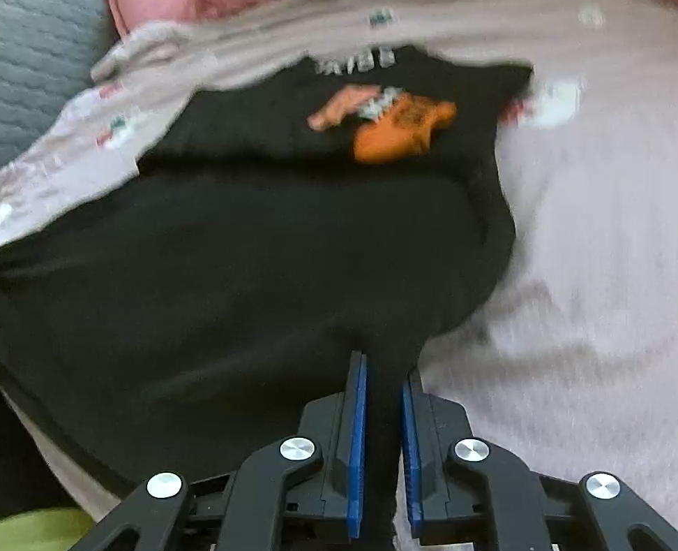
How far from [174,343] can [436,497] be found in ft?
0.600

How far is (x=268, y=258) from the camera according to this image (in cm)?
25.4

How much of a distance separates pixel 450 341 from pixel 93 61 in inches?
42.25

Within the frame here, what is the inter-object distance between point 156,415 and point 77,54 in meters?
1.008

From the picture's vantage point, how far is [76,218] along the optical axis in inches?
14.10

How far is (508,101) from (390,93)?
10.3 cm

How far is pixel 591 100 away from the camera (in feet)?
0.972

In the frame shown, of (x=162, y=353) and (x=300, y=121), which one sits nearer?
(x=162, y=353)

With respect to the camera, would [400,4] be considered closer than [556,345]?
No

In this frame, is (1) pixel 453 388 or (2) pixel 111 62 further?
(2) pixel 111 62

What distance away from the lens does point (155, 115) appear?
1.834ft

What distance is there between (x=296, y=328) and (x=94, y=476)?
130 millimetres

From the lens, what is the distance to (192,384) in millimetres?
196

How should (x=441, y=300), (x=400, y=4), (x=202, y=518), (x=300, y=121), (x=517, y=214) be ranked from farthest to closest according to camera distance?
1. (x=400, y=4)
2. (x=300, y=121)
3. (x=517, y=214)
4. (x=441, y=300)
5. (x=202, y=518)

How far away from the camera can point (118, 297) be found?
0.255m

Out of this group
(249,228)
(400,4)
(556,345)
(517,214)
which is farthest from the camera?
(400,4)

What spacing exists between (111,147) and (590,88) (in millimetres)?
611

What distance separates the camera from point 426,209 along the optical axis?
25.8cm

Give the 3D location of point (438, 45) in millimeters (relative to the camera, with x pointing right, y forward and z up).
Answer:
(106, 417, 255)

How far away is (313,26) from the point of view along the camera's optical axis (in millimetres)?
579

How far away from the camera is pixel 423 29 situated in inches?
17.96

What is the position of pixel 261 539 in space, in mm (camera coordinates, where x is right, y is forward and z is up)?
(-13, 56, -40)

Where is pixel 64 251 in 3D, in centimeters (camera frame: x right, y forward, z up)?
(-24.1, 31.8, 1.9)
